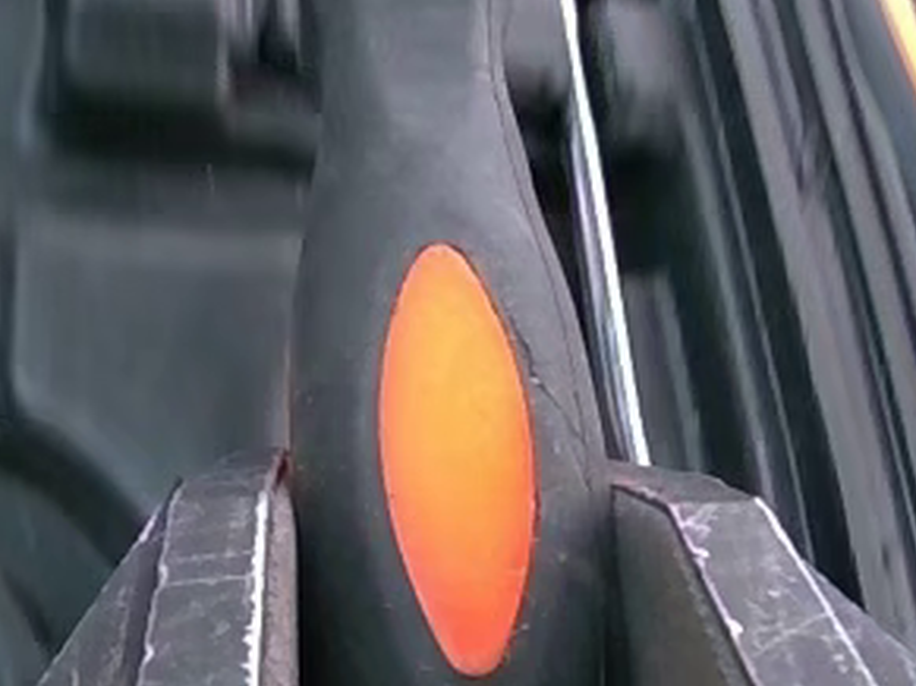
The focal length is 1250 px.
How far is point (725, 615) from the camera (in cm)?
7.0
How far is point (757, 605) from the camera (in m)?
0.07
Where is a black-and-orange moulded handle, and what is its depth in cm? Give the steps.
Location: (423, 420)
Opposite edges: (292, 401), (591, 387)
Apparent size = sqrt((591 - 292)^2 + (401 - 387)^2) = 299 px
Physical size: about 2.2 cm
Depth = focal length * physical size / apparent size = 1250 * 2.2 / 299 = 9.2 cm
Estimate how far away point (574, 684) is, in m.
0.08
